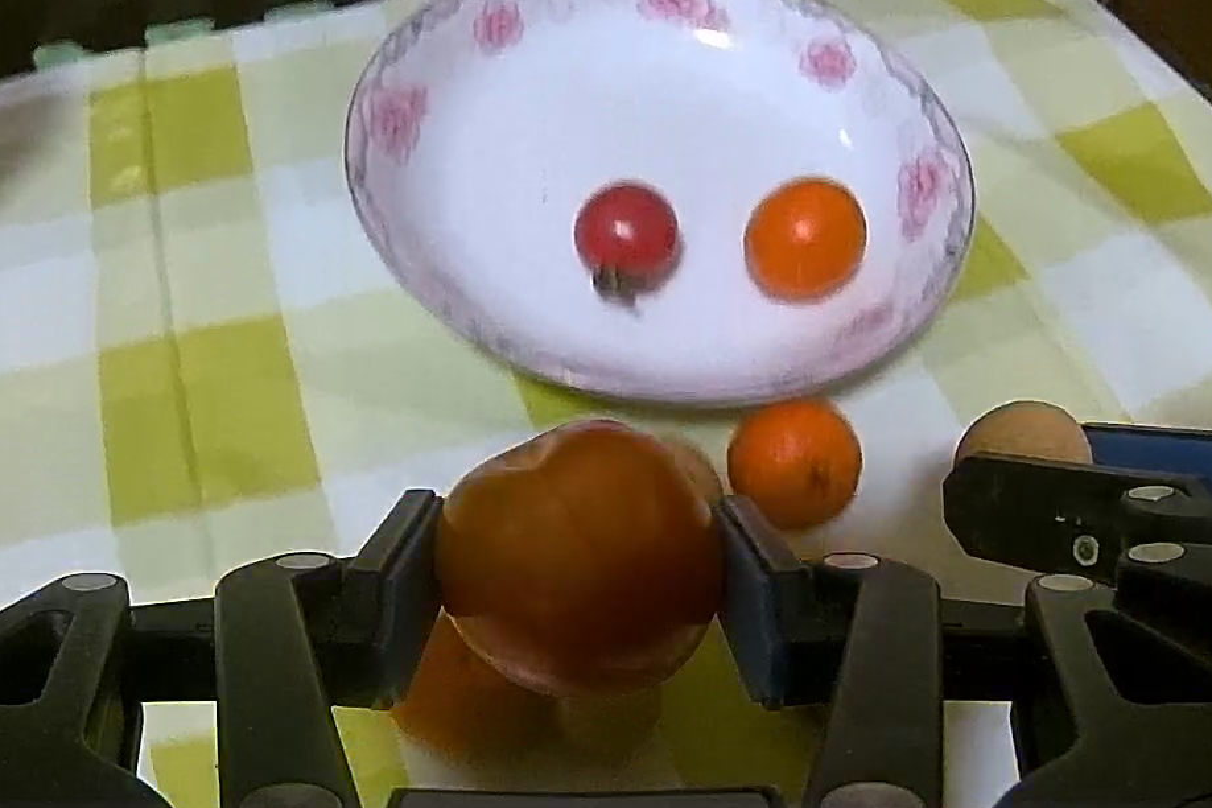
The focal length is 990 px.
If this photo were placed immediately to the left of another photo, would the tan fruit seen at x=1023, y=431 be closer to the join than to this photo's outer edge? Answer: yes
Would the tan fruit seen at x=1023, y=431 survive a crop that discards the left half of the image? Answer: yes
